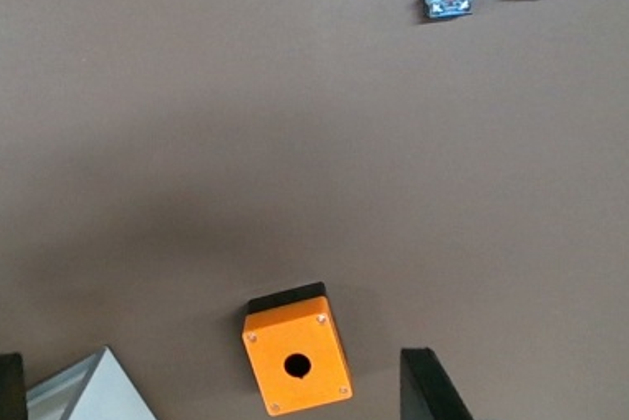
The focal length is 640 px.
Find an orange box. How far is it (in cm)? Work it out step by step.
Position in the image: (293, 348)
Opposite edges: (279, 294), (310, 407)
Span in the image = √((310 - 279)² + (407 - 294)²) = 117 px
True span ≈ 9.5 cm
Distance = focal length × true span / span in the image = 640 × 9.5 / 117 = 52.0 cm
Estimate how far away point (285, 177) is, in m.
0.555
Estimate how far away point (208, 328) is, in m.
0.587
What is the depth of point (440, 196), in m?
0.548
